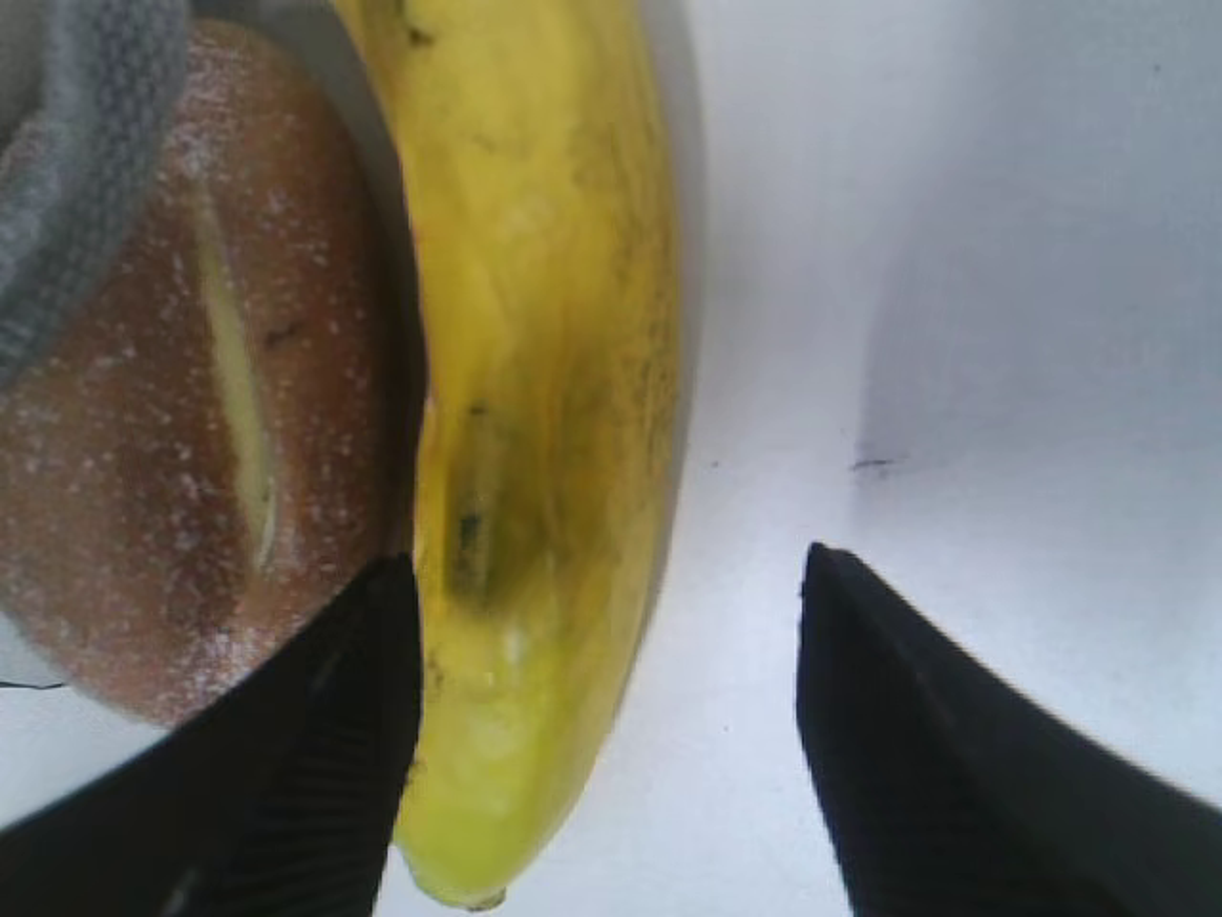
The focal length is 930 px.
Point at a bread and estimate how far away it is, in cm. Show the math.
Position in the image: (205, 463)
Edge pixels: (80, 686), (358, 165)
Apparent size = √((358 − 80)² + (686 − 165)²) = 591 px
Real size ≈ 8.5 cm
Distance = focal length × real size / apparent size = 930 × 8.5 / 591 = 13.4 cm
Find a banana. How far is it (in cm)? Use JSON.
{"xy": [520, 106], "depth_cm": 11.5}
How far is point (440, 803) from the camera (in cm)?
14.1
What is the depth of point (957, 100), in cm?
13.1
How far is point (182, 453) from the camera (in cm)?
12.4
